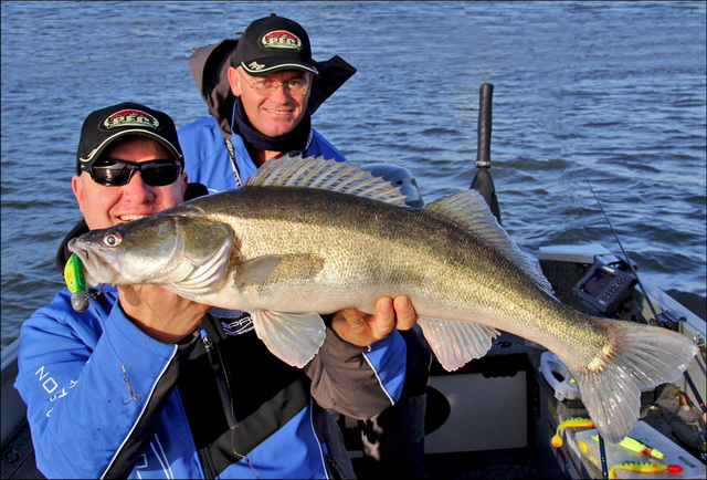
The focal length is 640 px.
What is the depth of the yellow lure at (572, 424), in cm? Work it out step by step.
Opposite edges: (550, 443), (590, 420)
True size ≈ 27.4 cm
Size in pixels = √((590 − 550)² + (443 − 420)²) = 46 px
Depth = focal length × true size / size in pixels = 640 × 27.4 / 46 = 381.2 cm
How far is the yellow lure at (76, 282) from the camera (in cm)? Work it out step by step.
Opposite edges: (71, 253), (82, 311)
True size ≈ 21.0 cm
Size in pixels = √((82 − 71)² + (311 − 253)²) = 59 px
Depth = focal length × true size / size in pixels = 640 × 21.0 / 59 = 227.8 cm
